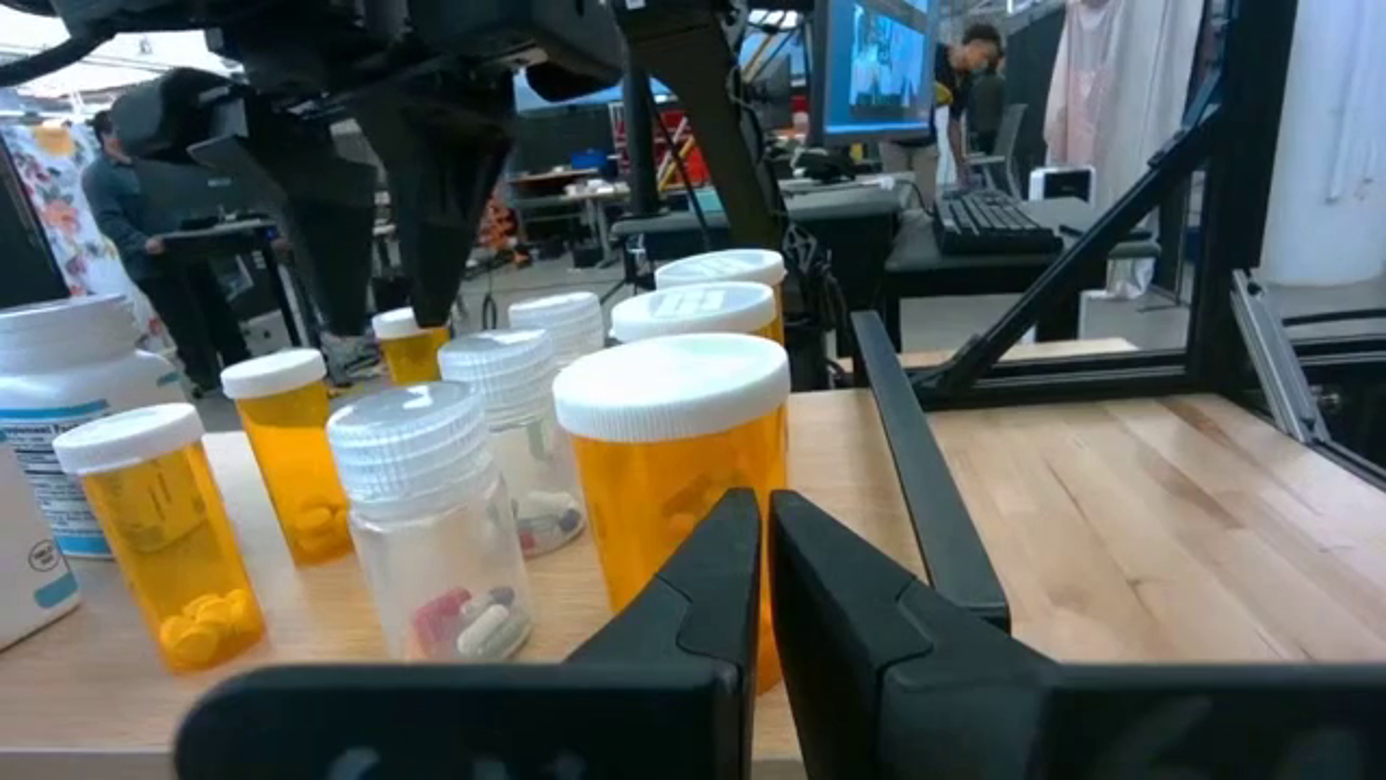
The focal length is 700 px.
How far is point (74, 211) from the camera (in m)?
3.919
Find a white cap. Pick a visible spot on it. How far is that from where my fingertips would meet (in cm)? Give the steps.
Where the fingertips would meet: at (764, 519), depth ≈ 11.0 cm
White cap: at (681, 386), depth ≈ 12.4 cm
Forward = object depth − fingertip depth = 12.4 − 11.0 = 1.4 cm
Right of the fingertips ≈ -1.3 cm
Down from the fingertips ≈ -2.1 cm
Total distance = √(forward² + right² + down²) = √(1.4² + (-1.3)² + (-2.1)²) = 2.8 cm
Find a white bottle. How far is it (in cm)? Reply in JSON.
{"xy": [79, 375], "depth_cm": 21.4}
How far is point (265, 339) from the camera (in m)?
3.795
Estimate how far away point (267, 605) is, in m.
0.192
